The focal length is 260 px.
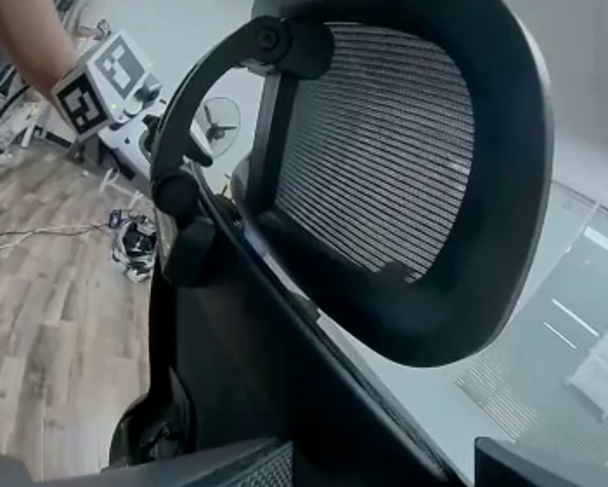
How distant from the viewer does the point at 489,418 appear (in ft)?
3.456

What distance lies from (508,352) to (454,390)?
426 mm

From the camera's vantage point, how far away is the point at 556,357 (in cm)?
94.0

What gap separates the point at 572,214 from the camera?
3.973 feet

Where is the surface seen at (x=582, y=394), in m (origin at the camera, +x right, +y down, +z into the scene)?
(1.517, 0.749, 0.740)

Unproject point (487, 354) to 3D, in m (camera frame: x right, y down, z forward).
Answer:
(1.124, 0.648, 1.244)

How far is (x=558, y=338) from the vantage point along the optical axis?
98.1 centimetres

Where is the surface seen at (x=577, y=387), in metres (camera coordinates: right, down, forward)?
(1.500, 0.718, 0.780)

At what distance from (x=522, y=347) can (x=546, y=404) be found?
0.389 metres

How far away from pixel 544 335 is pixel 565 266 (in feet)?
1.585

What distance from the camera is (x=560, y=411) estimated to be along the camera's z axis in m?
0.788

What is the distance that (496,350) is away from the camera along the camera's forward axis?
1215mm

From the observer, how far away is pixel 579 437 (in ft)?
2.090

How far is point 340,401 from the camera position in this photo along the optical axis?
0.272 ft

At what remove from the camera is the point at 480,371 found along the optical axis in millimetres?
1227
